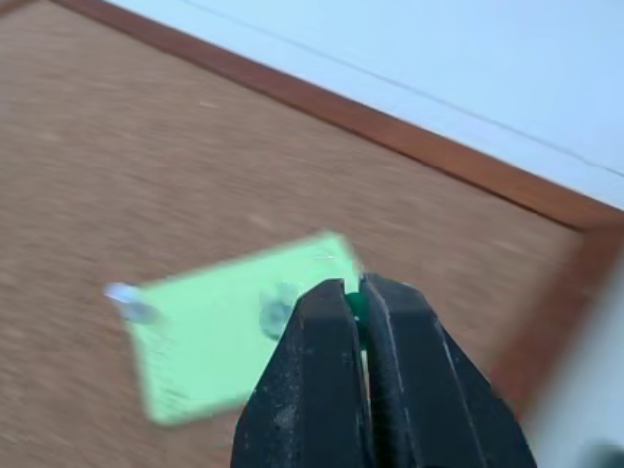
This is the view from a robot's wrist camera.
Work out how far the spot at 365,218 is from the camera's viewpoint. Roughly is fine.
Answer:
22 centimeters
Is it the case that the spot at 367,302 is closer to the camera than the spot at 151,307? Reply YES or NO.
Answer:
YES
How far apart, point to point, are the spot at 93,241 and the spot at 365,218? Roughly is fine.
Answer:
10 centimeters
